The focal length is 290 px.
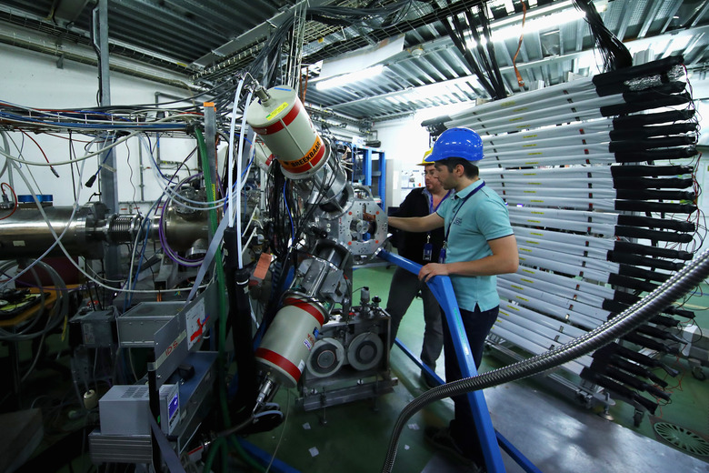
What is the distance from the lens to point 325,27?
8.92 ft

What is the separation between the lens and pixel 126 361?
1.42 m

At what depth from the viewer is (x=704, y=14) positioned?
99.3 inches

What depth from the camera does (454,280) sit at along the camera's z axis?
1503 mm

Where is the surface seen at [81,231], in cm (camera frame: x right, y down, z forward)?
(-140, -3, 149)

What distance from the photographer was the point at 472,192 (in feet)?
4.75

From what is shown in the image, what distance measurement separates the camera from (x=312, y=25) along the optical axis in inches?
105

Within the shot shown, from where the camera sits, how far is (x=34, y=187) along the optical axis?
3.61 m

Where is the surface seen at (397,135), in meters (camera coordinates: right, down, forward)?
(1.05, -2.47, 7.08)

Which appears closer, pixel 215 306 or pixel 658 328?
pixel 215 306

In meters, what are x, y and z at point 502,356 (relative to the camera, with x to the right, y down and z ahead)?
(1.36, 1.10, 2.68)

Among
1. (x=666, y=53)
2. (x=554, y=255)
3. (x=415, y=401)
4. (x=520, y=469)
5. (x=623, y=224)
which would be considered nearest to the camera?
(x=415, y=401)

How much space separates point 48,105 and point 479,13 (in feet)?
16.4

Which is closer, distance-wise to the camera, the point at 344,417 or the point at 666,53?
the point at 344,417

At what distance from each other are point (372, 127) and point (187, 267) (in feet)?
21.1

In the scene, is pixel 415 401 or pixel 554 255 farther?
pixel 554 255

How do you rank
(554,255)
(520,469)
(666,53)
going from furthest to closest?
(666,53), (554,255), (520,469)

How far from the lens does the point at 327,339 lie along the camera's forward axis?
5.71 feet

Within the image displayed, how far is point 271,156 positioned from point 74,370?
56.8 inches

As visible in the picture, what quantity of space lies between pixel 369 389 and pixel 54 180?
15.2 feet

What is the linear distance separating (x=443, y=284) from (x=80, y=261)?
4337mm

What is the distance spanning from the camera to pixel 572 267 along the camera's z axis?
2.09 meters

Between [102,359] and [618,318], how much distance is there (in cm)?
204
